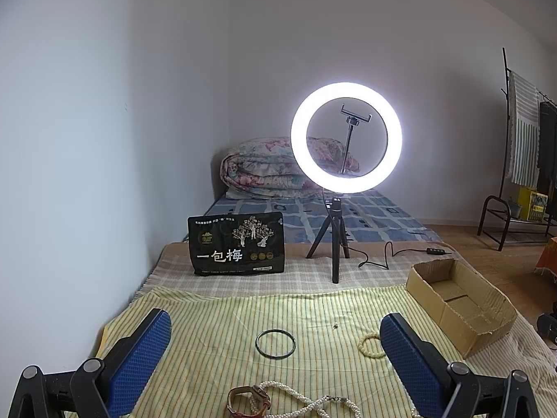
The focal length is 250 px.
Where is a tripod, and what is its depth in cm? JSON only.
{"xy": [336, 231], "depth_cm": 61.3}
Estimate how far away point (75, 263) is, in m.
0.339
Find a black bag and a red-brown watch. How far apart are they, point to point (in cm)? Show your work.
Black bag: pixel (235, 244), depth ≈ 61.6 cm
Red-brown watch: pixel (248, 403), depth ≈ 30.8 cm
Difference in the image plane ≈ 23.1 cm
Depth difference = 61.6 − 30.8 = 30.8 cm
Straight-line distance = √(difference in the image plane² + depth difference²) = √(23.1² + 30.8²) = 38.5 cm
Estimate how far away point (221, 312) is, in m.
0.490
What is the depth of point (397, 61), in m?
1.347
